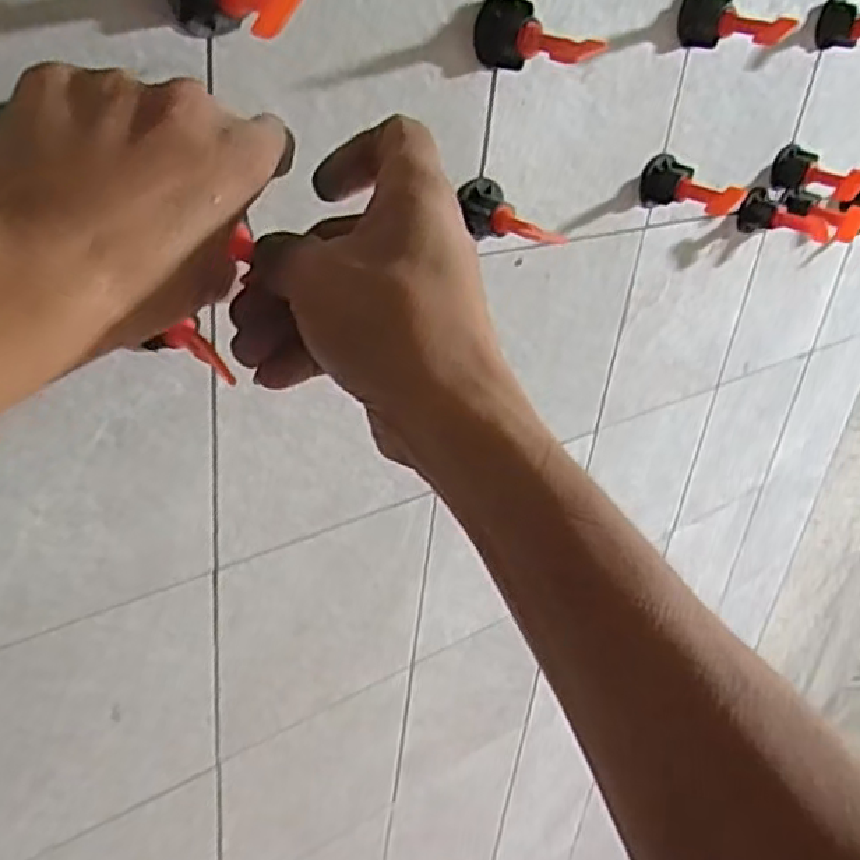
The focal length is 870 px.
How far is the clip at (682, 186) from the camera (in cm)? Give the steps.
Edge pixels: (639, 177), (747, 193)
Real size ≈ 6.5 cm
Apparent size = √((747 - 639)² + (193 - 177)²) = 109 px
Depth = focal length · real size / apparent size = 870 · 6.5 / 109 = 51.9 cm
